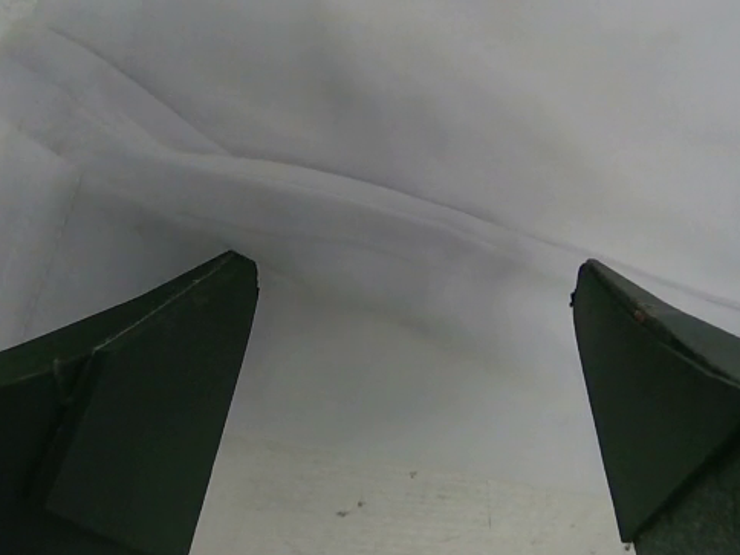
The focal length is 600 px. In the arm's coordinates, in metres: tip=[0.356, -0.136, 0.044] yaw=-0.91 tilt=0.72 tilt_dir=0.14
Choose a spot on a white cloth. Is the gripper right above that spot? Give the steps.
White cloth: pixel (427, 69)
Going straight down, the gripper lands at: (378, 235)
Gap right in the image ≈ 0.014 m
Gap up in the image ≈ 0.047 m
Image right, in the arm's axes = (cos(yaw), sin(yaw)) = (cos(-0.91), sin(-0.91)) = (0.614, -0.790)
Image up, in the arm's axes = (-sin(yaw), cos(yaw)) = (0.790, 0.614)
Move = gap right × image right + gap up × image up = 0.014 × (0.614, -0.790) + 0.047 × (0.790, 0.614) = (0.046, 0.018) m
Target = tip + move = (0.356, -0.136) + (0.046, 0.018) = (0.402, -0.118) m
Length of the move = √(0.046² + 0.018²) = 0.049 m
Lined up (within 0.02 m)? 0.049 ≥ 0.02, so no
